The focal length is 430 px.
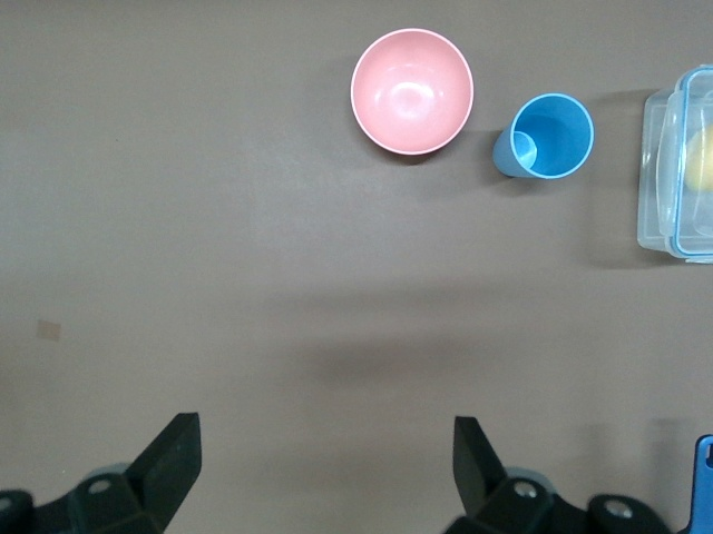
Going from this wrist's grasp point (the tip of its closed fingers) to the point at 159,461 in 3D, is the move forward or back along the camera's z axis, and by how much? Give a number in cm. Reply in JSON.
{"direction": "back", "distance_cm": 4.5}

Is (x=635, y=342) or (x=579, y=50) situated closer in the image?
(x=579, y=50)

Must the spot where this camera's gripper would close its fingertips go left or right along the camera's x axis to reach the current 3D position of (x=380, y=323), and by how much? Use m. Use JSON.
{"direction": "right", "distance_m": 0.038}

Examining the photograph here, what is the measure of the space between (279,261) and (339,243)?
0.260 ft

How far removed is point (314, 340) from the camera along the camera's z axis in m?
0.552

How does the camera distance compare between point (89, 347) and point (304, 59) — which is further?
point (89, 347)

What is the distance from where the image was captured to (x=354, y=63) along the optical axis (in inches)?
20.33

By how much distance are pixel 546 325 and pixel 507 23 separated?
373 millimetres

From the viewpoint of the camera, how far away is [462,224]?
53.6cm

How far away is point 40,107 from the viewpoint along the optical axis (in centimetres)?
52.2

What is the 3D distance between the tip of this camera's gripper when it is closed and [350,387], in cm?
40.6

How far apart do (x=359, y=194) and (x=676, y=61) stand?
415mm

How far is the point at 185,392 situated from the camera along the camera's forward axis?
0.560 m

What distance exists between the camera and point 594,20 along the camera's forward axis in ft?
1.675

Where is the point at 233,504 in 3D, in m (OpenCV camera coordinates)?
(-0.170, 0.318, 0.576)

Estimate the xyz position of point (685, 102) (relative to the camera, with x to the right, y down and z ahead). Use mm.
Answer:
(343, -175, 449)

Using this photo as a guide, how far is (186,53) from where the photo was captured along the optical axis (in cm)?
51.5

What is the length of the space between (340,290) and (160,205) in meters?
0.248

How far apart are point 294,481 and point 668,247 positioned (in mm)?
537

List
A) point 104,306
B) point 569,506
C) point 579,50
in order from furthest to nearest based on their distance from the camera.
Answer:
point 104,306 → point 579,50 → point 569,506

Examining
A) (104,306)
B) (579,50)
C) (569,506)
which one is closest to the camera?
(569,506)

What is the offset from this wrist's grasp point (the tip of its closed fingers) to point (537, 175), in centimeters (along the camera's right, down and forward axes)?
(18.9, -15.3, 26.5)

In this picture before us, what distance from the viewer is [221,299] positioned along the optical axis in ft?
1.793

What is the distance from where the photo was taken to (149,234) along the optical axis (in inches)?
21.18

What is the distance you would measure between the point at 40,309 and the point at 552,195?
0.664m

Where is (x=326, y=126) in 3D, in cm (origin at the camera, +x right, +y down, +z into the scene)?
(-3.9, -17.4, 52.4)
